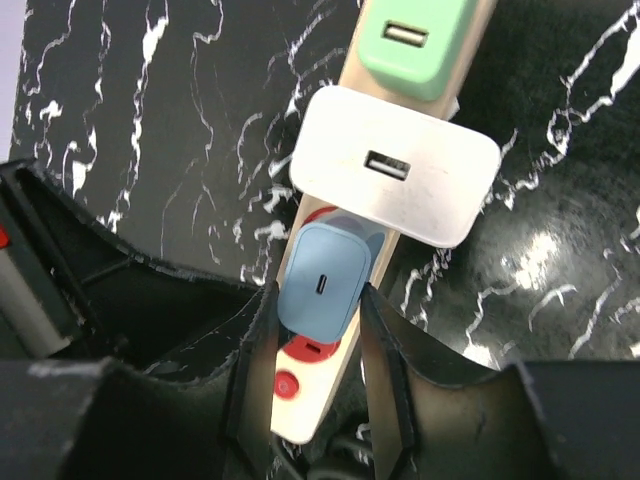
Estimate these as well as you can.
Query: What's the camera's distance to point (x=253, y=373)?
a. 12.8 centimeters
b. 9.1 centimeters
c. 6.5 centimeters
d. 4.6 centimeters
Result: b. 9.1 centimeters
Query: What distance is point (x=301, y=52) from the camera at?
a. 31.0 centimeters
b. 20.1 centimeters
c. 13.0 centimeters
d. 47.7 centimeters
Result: b. 20.1 centimeters
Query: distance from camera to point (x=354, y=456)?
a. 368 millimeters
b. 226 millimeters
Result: b. 226 millimeters
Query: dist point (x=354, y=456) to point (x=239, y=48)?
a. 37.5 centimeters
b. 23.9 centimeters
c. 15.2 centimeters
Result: b. 23.9 centimeters
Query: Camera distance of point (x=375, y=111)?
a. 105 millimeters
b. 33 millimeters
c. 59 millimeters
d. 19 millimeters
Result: a. 105 millimeters
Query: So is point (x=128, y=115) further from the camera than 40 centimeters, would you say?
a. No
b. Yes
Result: a. No
